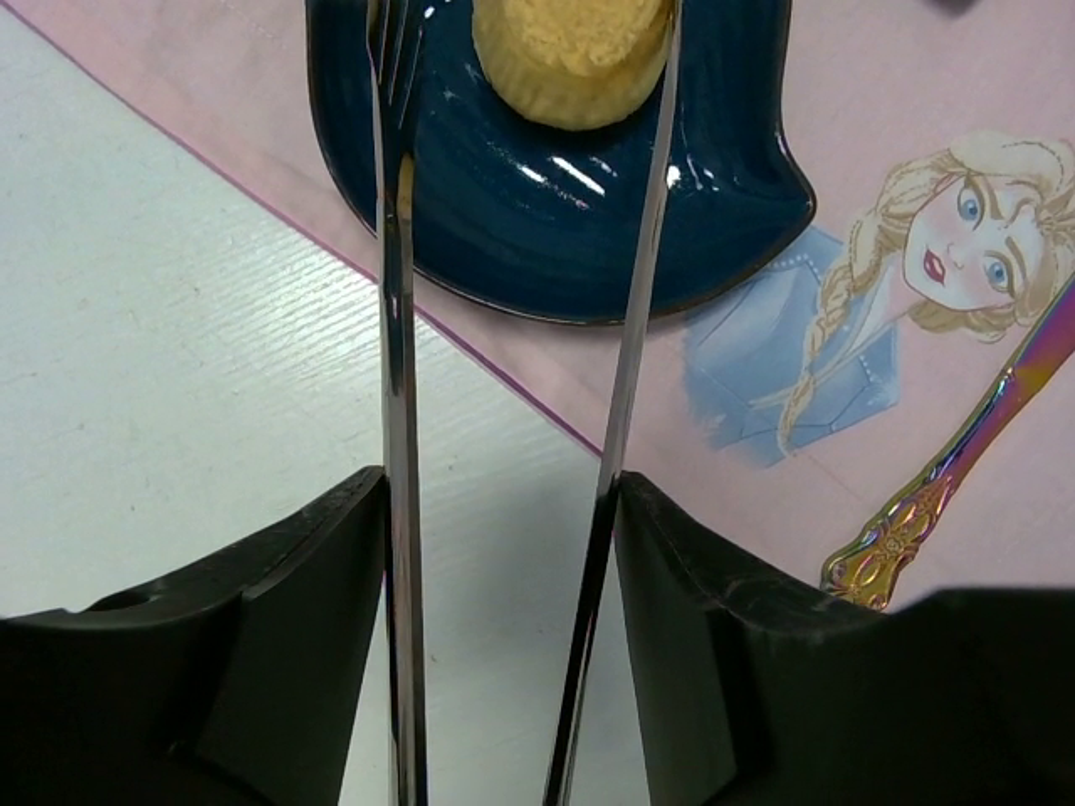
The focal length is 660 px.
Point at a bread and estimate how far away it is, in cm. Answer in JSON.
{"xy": [571, 57], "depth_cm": 18.7}
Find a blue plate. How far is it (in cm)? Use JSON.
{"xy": [504, 219], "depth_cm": 20.4}
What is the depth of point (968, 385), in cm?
23.8
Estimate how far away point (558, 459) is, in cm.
23.9
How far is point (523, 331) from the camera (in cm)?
23.2
